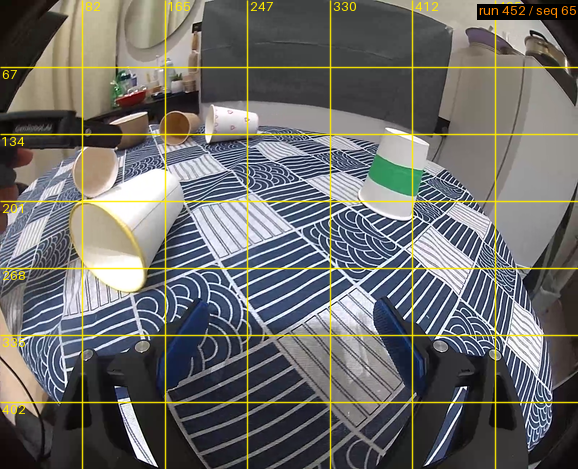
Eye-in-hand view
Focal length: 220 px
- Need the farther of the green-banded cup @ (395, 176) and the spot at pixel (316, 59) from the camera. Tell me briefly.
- That's the spot at pixel (316, 59).
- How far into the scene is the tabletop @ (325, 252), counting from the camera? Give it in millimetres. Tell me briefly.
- Looks like 185 millimetres.
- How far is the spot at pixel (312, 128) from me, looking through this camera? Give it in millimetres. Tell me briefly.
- That's 942 millimetres.
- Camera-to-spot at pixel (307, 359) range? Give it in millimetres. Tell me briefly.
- It's about 116 millimetres away.
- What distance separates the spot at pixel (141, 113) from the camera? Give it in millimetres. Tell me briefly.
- Looks like 386 millimetres.
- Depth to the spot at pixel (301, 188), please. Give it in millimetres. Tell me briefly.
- Somewhere near 266 millimetres.
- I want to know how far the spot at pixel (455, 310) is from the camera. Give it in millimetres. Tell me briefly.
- The camera is 144 millimetres from the spot at pixel (455, 310).
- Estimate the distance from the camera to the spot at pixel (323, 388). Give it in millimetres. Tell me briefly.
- It's roughly 103 millimetres from the lens.
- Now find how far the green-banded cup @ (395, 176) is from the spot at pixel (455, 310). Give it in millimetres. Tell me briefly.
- Estimated: 146 millimetres.
